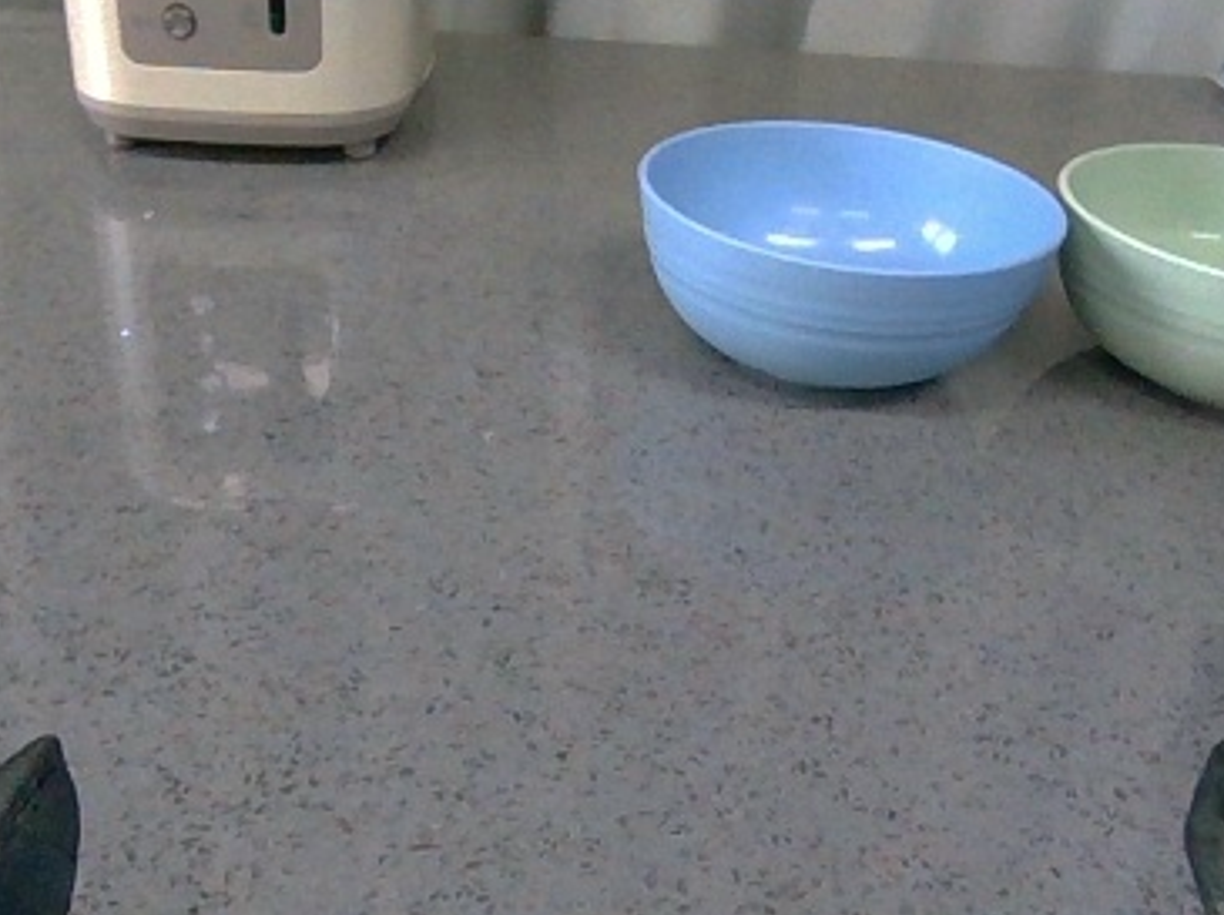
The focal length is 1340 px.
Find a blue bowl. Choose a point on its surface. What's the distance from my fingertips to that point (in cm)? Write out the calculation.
Where the fingertips would meet: at (613, 791), depth ≈ 10.2 cm
Blue bowl: at (806, 229), depth ≈ 47.6 cm
Forward = object depth − fingertip depth = 47.6 − 10.2 = 37.4 cm
Right of the fingertips ≈ 10.2 cm
Down from the fingertips ≈ -12.1 cm
Straight-line distance = √(forward² + right² + down²) = √(37.4² + 10.2² + (-12.1)²) = 40.6 cm
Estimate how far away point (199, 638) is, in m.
0.31
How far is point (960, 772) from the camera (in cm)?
28.2
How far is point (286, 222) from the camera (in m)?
0.53
